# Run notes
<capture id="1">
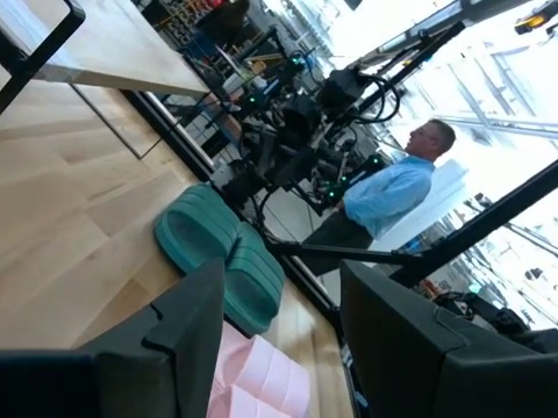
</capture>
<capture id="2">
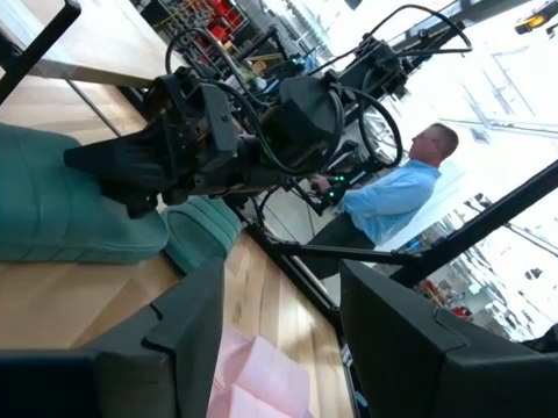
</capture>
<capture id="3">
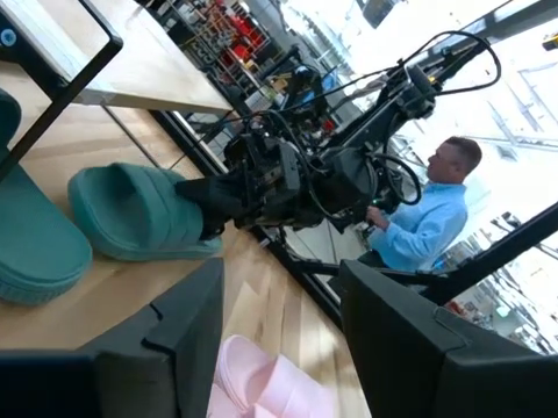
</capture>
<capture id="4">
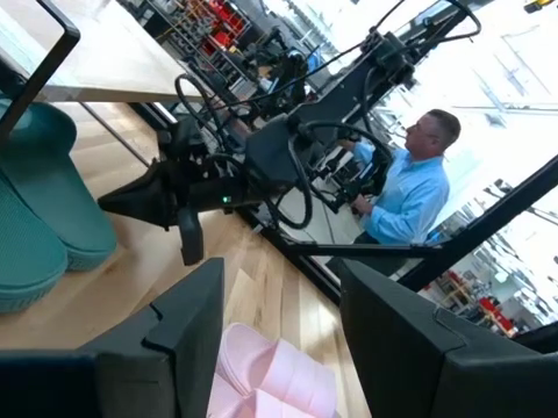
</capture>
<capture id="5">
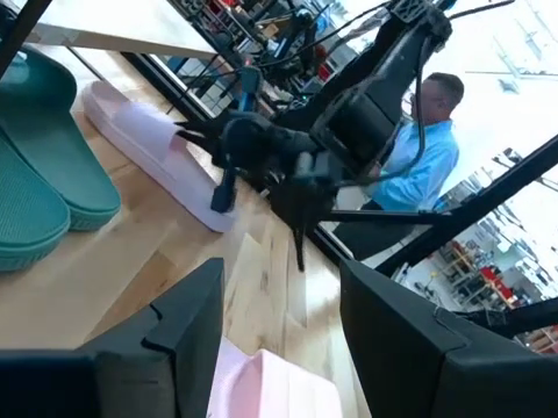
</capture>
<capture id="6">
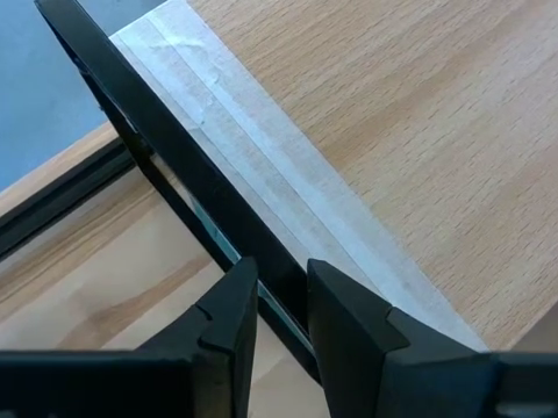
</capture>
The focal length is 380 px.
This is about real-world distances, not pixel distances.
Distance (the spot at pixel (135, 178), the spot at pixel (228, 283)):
20.9 cm
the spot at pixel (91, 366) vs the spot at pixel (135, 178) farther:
the spot at pixel (135, 178)
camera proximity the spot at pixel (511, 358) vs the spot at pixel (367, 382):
the spot at pixel (511, 358)
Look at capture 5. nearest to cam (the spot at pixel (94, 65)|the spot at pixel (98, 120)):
the spot at pixel (98, 120)
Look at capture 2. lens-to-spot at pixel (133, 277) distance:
34.2 cm
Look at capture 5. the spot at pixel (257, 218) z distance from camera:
60.1 cm
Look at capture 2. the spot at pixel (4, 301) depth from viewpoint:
21.8 cm
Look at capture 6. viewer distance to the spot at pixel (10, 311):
24.5 cm
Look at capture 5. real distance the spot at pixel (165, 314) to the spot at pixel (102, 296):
21.7 cm
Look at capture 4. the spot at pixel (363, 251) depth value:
73.3 cm
